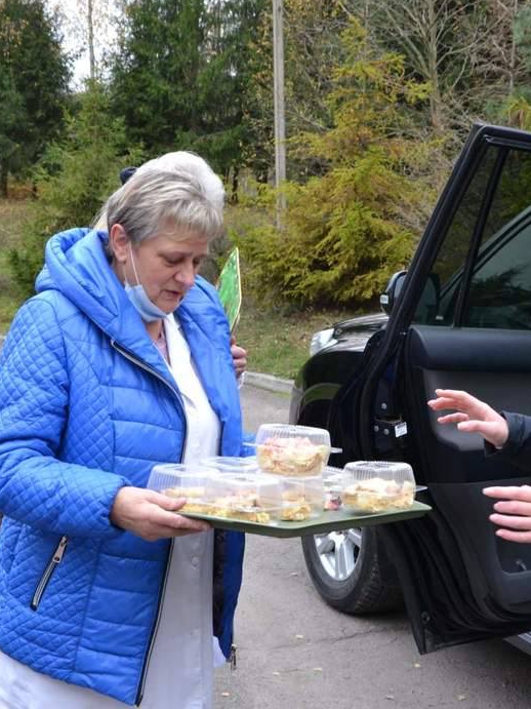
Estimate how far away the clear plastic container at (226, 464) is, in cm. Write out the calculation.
Endpoints: (199, 463), (257, 464)
Actual span ≈ 14.0 cm
Apparent span = √((257 − 199)² + (464 − 463)²) = 58 px
Focal length ≈ 900 px
Distance = focal length × actual span ÷ apparent span = 900 × 14.0 ÷ 58 = 217.2 cm
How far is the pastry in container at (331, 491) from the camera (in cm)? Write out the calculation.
Endpoints: (332, 466), (332, 510)
Actual span ≈ 11.2 cm
Apparent span = 510 − 466 = 44 px
Distance = focal length × actual span ÷ apparent span = 900 × 11.2 ÷ 44 = 229.1 cm
